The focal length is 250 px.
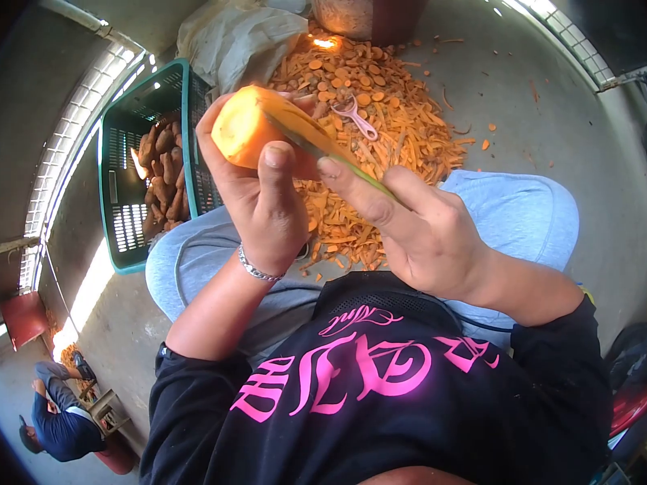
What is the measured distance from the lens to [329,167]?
5.26 inches

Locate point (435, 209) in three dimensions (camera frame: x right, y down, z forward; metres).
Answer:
(0.073, -0.022, 0.150)

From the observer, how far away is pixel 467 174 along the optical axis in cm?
53.8

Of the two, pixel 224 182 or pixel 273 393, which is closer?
pixel 224 182

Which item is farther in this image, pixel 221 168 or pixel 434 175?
pixel 434 175

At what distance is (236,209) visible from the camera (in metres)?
0.157

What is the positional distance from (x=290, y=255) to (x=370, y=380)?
0.120 metres

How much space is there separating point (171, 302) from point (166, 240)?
0.299 feet

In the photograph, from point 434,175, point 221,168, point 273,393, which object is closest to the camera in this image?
point 221,168

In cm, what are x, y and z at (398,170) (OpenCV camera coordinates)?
(5.1, -5.0, 16.0)

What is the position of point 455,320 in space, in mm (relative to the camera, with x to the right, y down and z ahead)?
(185, 110, 303)

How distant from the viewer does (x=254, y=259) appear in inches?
7.56

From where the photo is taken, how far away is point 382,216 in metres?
0.138

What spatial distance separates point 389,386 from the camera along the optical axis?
0.177 m

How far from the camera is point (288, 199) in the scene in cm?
14.9

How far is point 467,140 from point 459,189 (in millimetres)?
302

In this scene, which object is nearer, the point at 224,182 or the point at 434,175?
the point at 224,182

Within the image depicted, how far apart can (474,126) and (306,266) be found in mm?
719

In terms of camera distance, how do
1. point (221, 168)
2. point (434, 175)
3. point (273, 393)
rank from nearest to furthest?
1. point (221, 168)
2. point (273, 393)
3. point (434, 175)

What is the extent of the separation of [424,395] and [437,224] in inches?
5.26

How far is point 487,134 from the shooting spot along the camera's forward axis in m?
0.645

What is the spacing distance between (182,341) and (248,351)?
0.366ft

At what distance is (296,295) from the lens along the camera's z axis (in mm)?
392
